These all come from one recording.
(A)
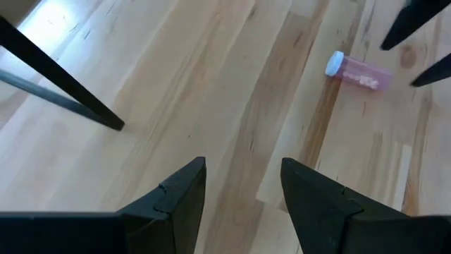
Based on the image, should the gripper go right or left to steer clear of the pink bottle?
left
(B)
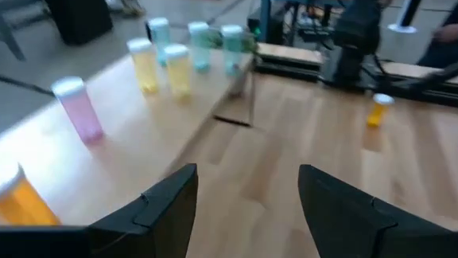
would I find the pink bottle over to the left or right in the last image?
left
